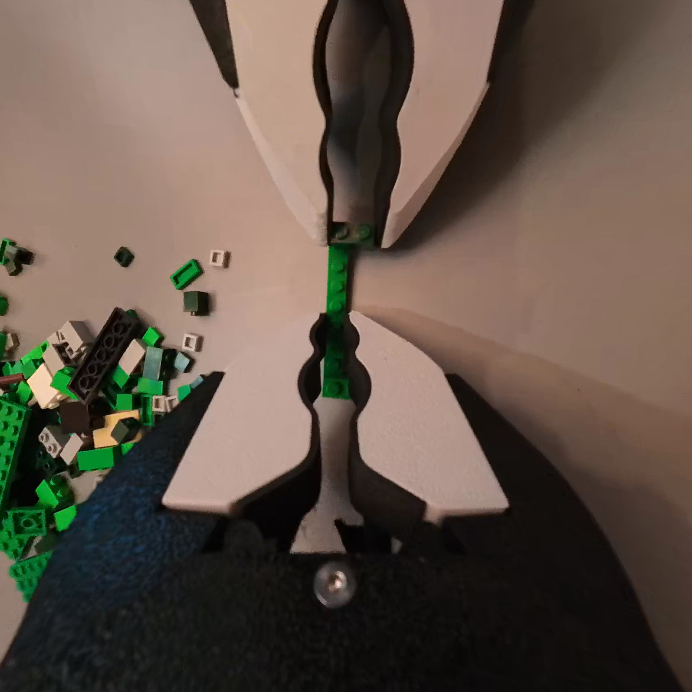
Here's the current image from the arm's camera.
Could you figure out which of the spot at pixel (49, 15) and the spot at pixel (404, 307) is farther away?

Probably the spot at pixel (49, 15).

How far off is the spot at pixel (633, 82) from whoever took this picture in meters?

Approximately 0.122 m.

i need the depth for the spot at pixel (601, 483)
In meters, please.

Estimated at 0.124 m.

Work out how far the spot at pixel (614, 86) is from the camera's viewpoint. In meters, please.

It's 0.123 m away.

